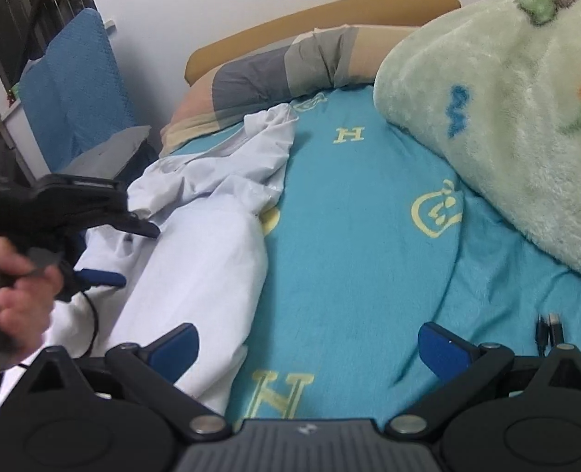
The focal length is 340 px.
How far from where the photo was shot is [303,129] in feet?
1.696

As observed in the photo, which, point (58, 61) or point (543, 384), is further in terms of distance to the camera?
point (58, 61)

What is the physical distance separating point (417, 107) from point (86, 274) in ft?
1.194

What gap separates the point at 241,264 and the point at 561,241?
0.815 ft

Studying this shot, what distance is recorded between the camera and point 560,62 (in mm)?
170

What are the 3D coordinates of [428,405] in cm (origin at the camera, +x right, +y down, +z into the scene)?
(2.8, 3.5, 6.1)

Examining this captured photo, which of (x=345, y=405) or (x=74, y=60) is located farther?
(x=74, y=60)

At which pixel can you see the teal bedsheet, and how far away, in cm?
(349, 244), 28.2 cm

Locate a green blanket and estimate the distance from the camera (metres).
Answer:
(548, 110), 0.189 metres

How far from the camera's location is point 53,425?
46 mm

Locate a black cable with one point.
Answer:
(556, 333)

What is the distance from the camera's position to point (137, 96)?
116.2 cm

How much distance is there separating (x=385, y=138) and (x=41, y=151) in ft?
5.272

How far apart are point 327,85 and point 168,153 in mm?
355

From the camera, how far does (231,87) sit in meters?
0.648

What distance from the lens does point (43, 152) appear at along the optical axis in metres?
1.288

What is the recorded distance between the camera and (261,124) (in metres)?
0.456

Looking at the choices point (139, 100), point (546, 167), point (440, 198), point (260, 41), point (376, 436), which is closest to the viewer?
point (376, 436)

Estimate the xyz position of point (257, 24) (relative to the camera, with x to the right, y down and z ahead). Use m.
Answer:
(-0.113, -0.671, 0.939)

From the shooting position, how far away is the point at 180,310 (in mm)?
247
